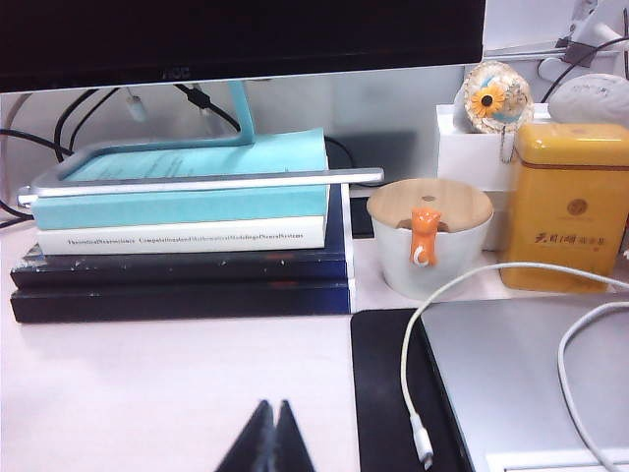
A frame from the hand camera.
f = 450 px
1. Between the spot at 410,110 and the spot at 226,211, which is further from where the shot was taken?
spot at 410,110
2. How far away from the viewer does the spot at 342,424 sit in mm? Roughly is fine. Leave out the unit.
284
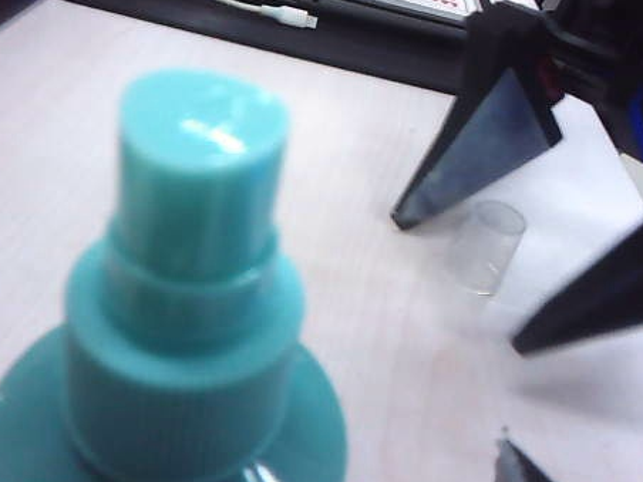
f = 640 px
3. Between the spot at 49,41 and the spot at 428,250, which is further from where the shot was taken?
spot at 49,41
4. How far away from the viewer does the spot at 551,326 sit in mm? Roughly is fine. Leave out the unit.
186
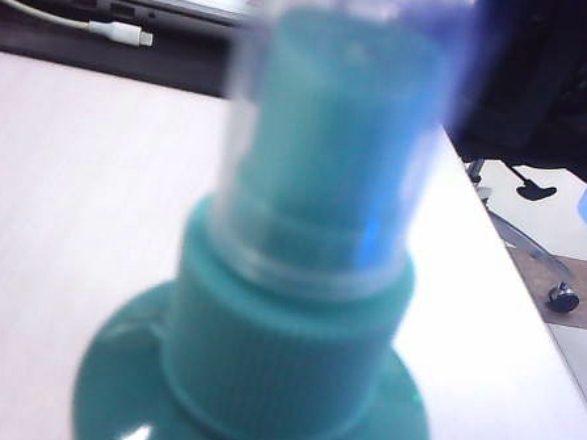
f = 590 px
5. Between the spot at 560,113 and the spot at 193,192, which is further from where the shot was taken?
spot at 560,113
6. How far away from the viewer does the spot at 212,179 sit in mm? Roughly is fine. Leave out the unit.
242
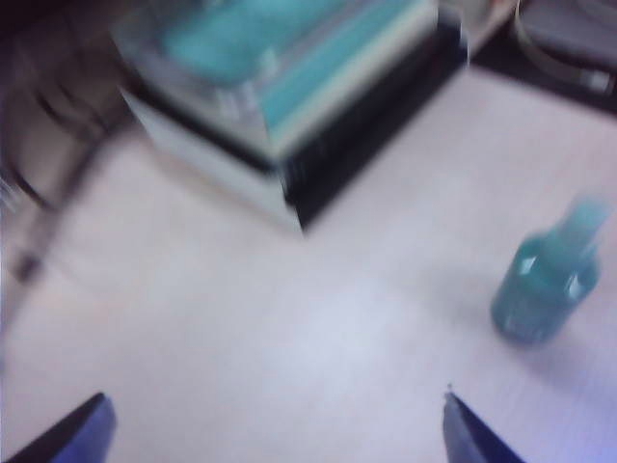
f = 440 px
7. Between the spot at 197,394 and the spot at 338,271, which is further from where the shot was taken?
spot at 338,271
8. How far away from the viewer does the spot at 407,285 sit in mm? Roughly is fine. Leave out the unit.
341
